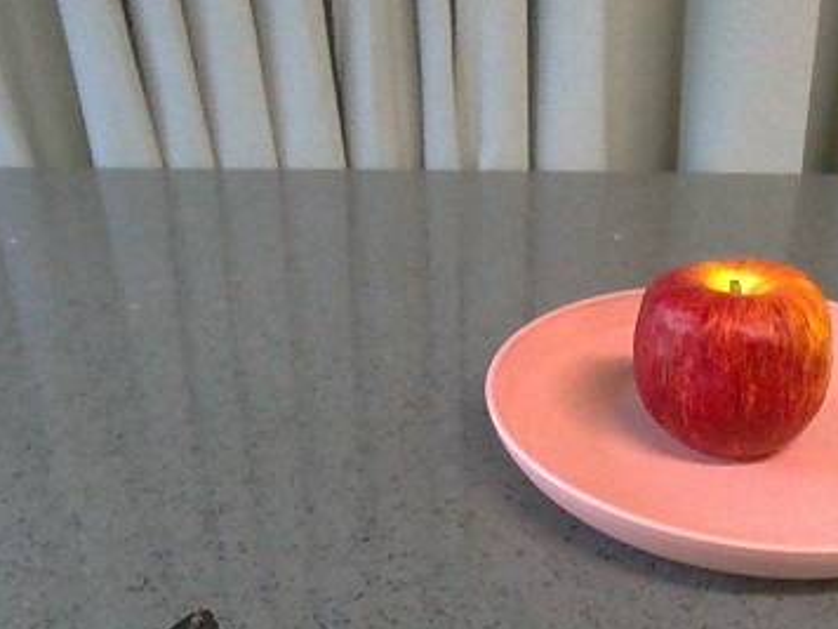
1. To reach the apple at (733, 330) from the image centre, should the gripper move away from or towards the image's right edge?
towards
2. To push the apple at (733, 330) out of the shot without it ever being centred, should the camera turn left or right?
left
